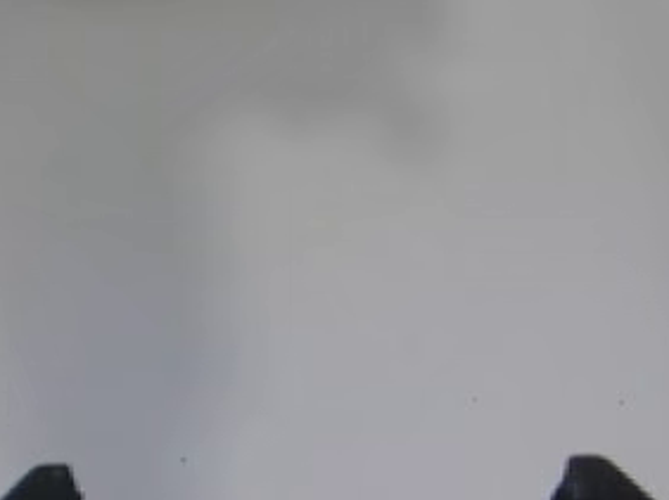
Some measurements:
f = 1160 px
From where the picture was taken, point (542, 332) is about 350 millimetres away.
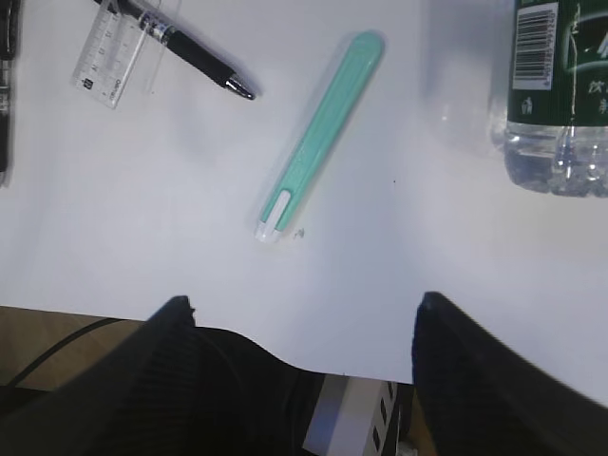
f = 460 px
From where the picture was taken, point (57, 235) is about 330 millimetres away.
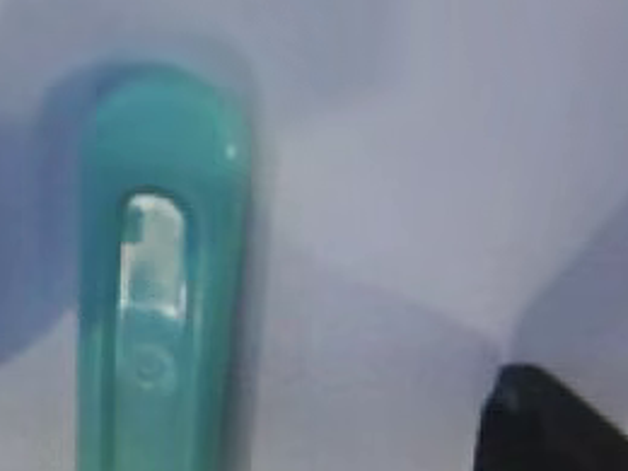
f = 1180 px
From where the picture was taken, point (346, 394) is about 128 millimetres away.
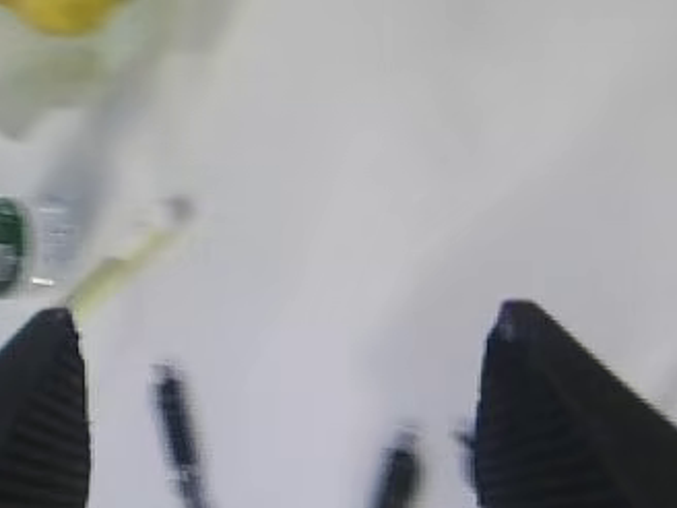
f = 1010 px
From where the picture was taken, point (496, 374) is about 113 millimetres away.
